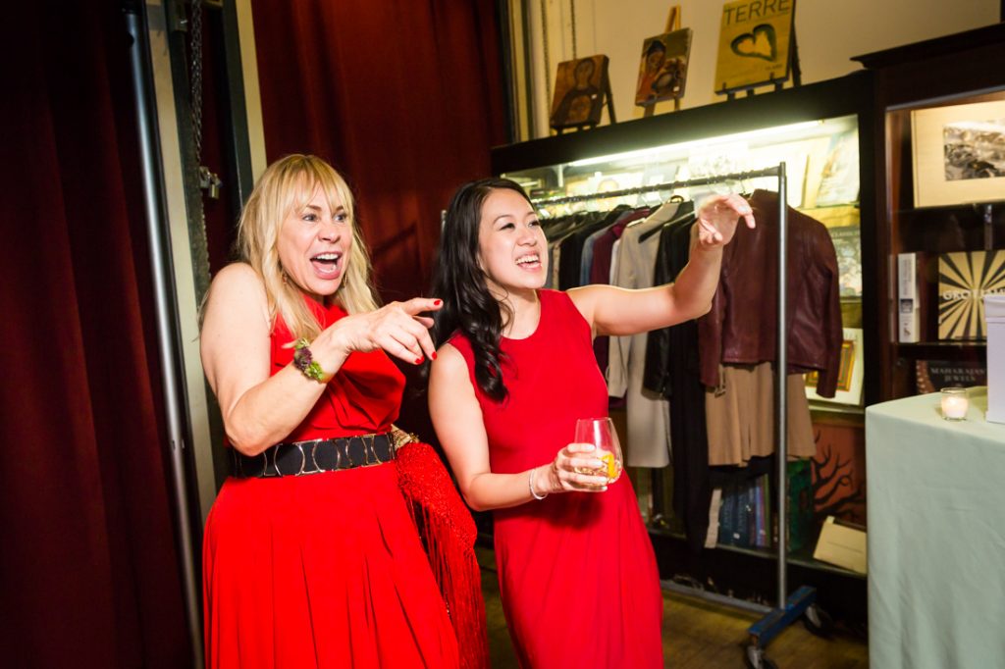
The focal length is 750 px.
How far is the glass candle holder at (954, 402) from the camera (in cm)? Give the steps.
Edge pixels: (954, 387), (954, 420)
Physical span ≈ 6.4 cm
Span in pixels = 420 − 387 = 33 px
Distance from the camera = focal length × physical span / span in pixels = 750 × 6.4 / 33 = 145.5 cm
